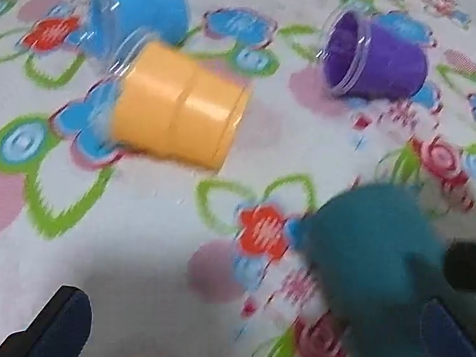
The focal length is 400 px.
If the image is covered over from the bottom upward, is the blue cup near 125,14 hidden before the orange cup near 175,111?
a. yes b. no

b

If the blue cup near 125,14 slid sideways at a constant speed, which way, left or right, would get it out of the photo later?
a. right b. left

a

